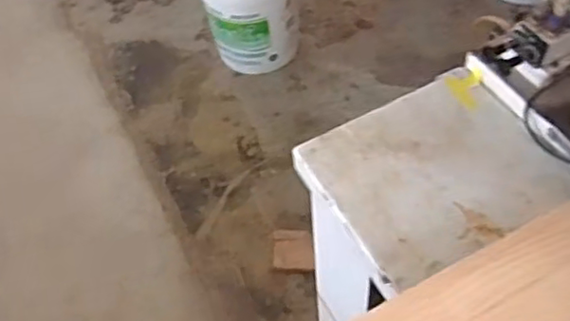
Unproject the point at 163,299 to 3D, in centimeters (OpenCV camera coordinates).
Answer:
(-27.8, 31.7, 142.4)

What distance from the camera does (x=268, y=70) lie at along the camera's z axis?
1.86 metres

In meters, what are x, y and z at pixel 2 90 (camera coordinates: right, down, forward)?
(-0.862, -0.213, 1.854)

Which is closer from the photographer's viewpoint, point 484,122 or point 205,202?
point 484,122

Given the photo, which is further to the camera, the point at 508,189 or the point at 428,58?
the point at 428,58

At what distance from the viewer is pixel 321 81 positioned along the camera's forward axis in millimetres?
1861

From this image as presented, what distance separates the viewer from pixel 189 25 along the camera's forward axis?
1.99m

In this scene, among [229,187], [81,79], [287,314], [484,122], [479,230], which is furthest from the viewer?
[81,79]

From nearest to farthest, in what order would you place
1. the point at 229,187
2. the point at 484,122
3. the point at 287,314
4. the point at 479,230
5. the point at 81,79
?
the point at 479,230 < the point at 484,122 < the point at 287,314 < the point at 229,187 < the point at 81,79

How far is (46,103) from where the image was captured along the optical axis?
178.0 centimetres

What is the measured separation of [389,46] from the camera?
6.546 feet

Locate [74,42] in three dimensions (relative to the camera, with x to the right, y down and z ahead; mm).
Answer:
(-686, -385, 1986)

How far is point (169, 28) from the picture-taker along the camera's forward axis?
78.34 inches

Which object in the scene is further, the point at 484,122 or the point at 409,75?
the point at 409,75

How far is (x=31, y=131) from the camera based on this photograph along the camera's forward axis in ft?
5.70

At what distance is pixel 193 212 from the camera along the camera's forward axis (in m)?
1.63

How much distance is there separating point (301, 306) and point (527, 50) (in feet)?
3.06

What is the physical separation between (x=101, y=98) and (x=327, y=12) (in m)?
0.75

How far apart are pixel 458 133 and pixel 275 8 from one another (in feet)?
3.49

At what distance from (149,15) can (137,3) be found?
84mm

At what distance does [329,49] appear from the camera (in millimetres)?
2002

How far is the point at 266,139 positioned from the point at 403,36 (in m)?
0.55

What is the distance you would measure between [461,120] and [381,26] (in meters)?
1.37
